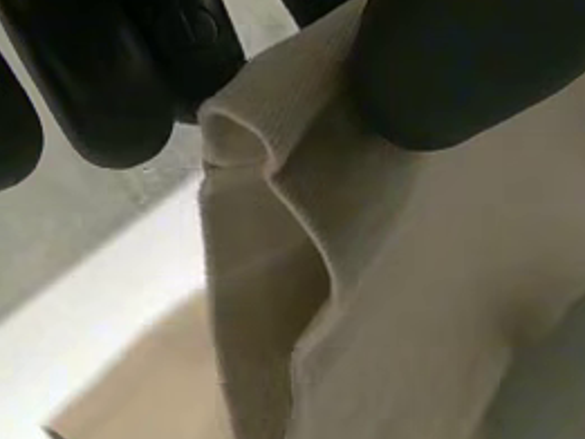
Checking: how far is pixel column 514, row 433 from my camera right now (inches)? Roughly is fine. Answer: Roughly 16 inches from the viewpoint.
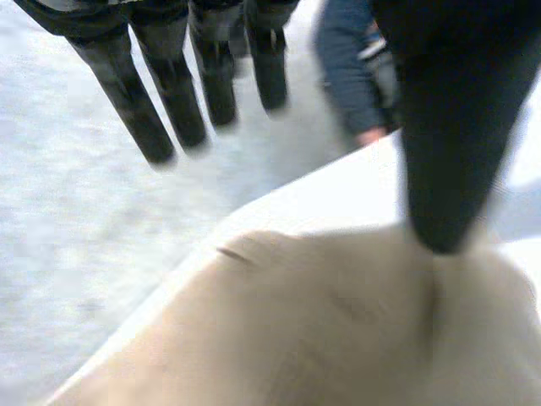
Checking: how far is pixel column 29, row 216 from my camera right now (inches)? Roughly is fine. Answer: Roughly 23 inches from the viewpoint.
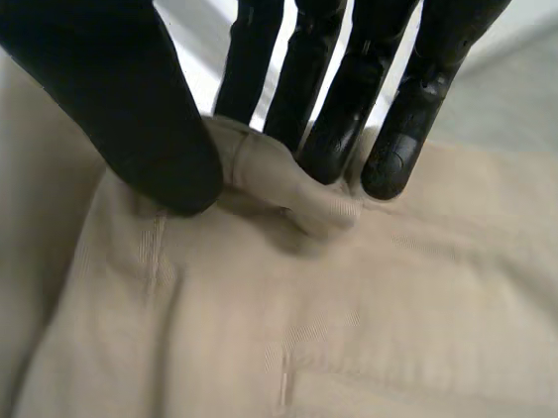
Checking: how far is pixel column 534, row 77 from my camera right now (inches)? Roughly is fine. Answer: Roughly 30 inches from the viewpoint.
